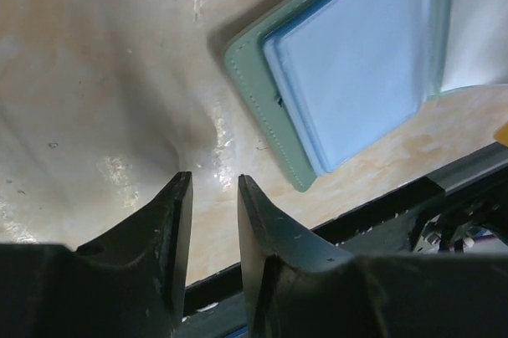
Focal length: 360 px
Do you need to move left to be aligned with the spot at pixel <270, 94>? No
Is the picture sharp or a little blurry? The picture is a little soft and blurry.
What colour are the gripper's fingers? The gripper's fingers are black.
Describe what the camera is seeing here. Two gripper fingers reach in from the bottom over a pale, marbled surface with a slight shine. Near the top is a flat item with a light blue panel on a grey-green backing with a stitched-looking edge, and something white lies beside it. Dark objects are visible past the edge of the surface at the lower right.
